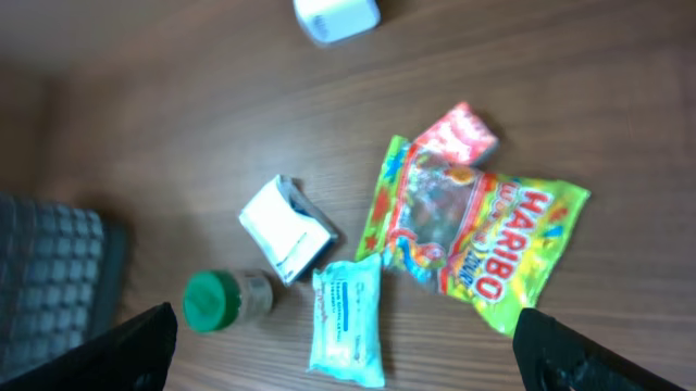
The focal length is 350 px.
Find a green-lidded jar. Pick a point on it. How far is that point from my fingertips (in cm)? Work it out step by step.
Where the fingertips would meet: at (344, 323), depth ≈ 9.5 cm
Green-lidded jar: at (228, 297), depth ≈ 36.8 cm
Ahead = object depth − fingertip depth = 36.8 − 9.5 = 27.3 cm
Right of the fingertips ≈ -12.1 cm
Down from the fingertips ≈ 7.3 cm
Total distance = √(ahead² + right² + down²) = √(27.3² + (-12.1)² + 7.3²) = 30.7 cm
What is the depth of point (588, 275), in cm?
30.0
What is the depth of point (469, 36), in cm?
38.5
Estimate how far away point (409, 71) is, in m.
0.410
